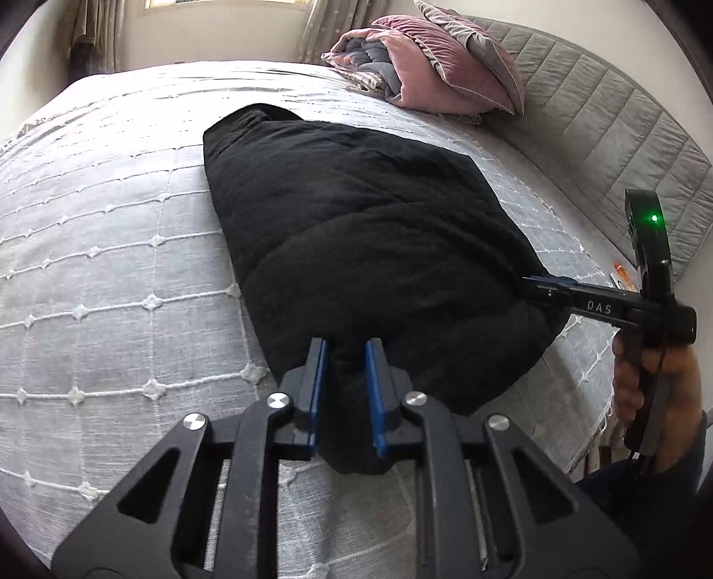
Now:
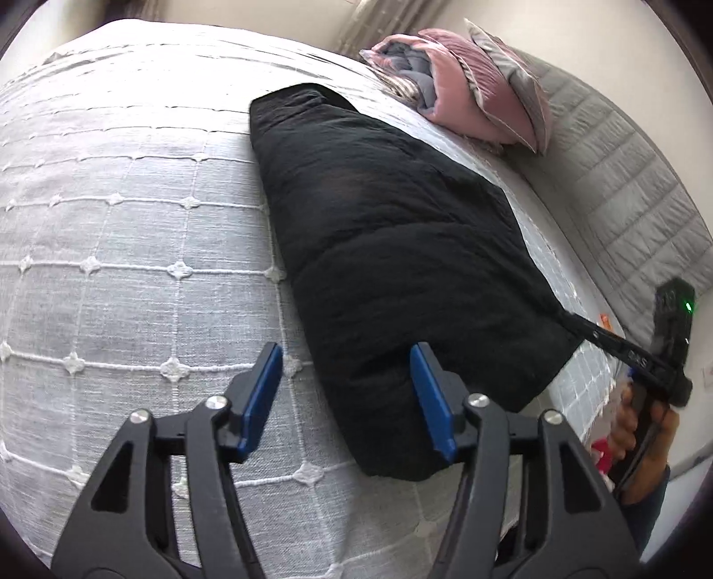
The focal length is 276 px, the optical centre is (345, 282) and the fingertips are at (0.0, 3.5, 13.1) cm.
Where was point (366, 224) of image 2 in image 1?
[296, 226]
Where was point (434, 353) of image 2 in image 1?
[383, 346]
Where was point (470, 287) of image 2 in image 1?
[411, 267]
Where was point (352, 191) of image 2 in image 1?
[284, 198]
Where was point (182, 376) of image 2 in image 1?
[161, 394]
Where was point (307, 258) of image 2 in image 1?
[248, 270]
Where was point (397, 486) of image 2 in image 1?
[379, 483]
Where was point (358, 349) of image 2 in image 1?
[291, 348]
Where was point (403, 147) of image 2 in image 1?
[342, 140]
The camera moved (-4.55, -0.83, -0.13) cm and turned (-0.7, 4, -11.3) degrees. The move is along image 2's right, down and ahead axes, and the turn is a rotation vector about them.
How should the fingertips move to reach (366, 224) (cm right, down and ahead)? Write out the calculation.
Same point in image 1: (296, 226)
Lens distortion: small
Corrected for the turn = (296, 226) rotated by (0.7, -4, 11.3) degrees = (288, 211)
Parallax in x = 288 − 366 = -78 px
Pixels from centre = 288 − 345 = -57 px
Depth = (focal length × move right − pixels from centre × move ahead) ÷ parallax = (276 × (-4.55) − (-57) × (-0.13)) ÷ (-78) = (-1255.8 − 7.41) ÷ (-78) = -1263.21 ÷ (-78) = 16.2 cm
Right of the camera = (x − centre x) × depth ÷ focal length = (366 − 345) × 16.2 ÷ 276 = 1.2 cm
Down from the camera = (y − centre y) × depth ÷ focal length = (224 − 282) × 16.2 ÷ 276 = -3.4 cm
From the fingertips = (right, down, depth) − fingertips = (1.2, -3.4, 16.2) − (0.0, 3.5, 13.1) = (1.2, -6.9, 3.1) cm
Between the fingers? no
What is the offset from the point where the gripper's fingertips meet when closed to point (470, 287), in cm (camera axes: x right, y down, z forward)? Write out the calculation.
Same point in image 1: (411, 267)
Lens distortion: too large to triangulate
Estimated depth ≈ 15.4 cm
Right of the camera ≈ 7.6 cm
Down from the camera ≈ 0.3 cm
From the fingertips = (right, down, depth) − fingertips = (7.6, 0.3, 15.4) − (0.0, 3.5, 13.1) = (7.6, -3.2, 2.3) cm
Between the fingers? no
